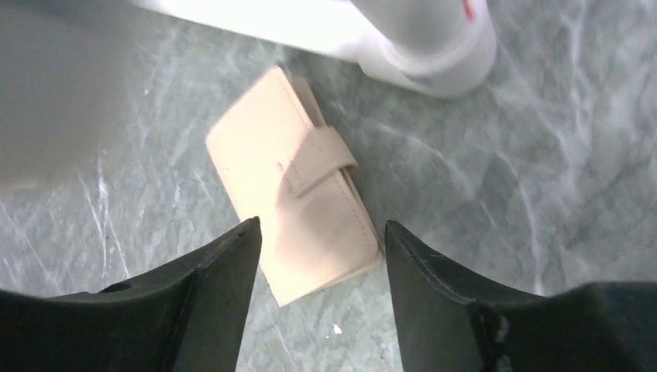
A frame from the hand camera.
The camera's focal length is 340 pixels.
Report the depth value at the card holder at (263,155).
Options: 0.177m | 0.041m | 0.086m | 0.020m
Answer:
0.177m
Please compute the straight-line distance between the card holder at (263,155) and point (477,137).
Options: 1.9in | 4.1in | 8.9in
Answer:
4.1in
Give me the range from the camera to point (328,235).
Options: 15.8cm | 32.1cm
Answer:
15.8cm
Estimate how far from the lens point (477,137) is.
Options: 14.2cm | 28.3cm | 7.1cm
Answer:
14.2cm
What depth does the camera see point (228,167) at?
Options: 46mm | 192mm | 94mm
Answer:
192mm
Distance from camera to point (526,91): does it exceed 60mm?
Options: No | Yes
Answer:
Yes
